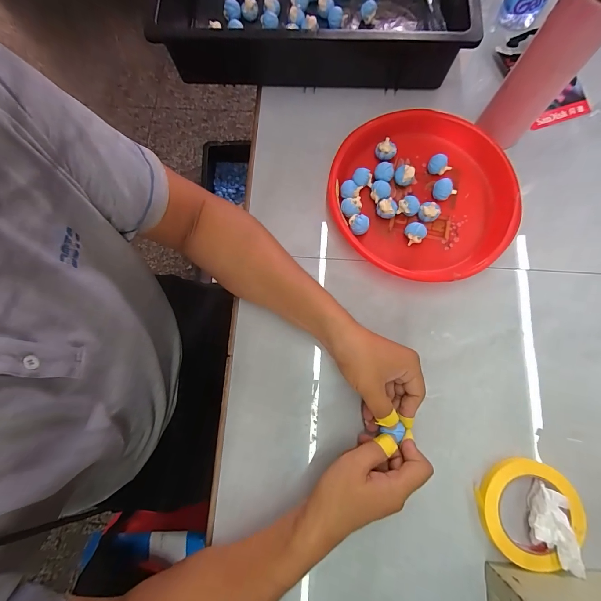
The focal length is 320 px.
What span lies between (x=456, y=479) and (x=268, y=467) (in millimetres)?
224

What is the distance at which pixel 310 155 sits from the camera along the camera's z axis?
504 mm

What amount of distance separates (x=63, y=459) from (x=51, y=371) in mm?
95

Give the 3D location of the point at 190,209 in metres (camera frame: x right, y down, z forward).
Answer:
(-0.131, -0.109, 0.377)

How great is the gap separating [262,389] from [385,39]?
48.5 centimetres

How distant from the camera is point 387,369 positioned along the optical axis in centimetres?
34.1

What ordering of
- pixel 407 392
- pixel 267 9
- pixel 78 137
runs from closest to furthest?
1. pixel 78 137
2. pixel 407 392
3. pixel 267 9

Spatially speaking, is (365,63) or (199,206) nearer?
(199,206)

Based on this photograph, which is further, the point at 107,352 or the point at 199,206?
the point at 199,206

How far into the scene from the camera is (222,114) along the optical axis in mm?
1351

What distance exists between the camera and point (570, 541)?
0.34 meters

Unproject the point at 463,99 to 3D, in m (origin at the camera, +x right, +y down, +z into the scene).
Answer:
(0.331, -0.408, 0.645)

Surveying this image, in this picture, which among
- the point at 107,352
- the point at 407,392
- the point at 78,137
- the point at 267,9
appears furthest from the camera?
the point at 267,9

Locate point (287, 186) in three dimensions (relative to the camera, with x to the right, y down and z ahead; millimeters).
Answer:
(-22, -183, 509)

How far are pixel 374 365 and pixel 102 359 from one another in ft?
0.91

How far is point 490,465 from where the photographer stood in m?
0.38

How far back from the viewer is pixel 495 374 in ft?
1.33

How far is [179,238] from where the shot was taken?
0.39 metres

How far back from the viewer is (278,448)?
395 mm

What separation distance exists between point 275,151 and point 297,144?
0.123 ft

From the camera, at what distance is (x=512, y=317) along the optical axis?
424 millimetres

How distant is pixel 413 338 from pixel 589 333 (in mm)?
238

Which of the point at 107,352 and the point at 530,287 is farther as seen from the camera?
the point at 530,287
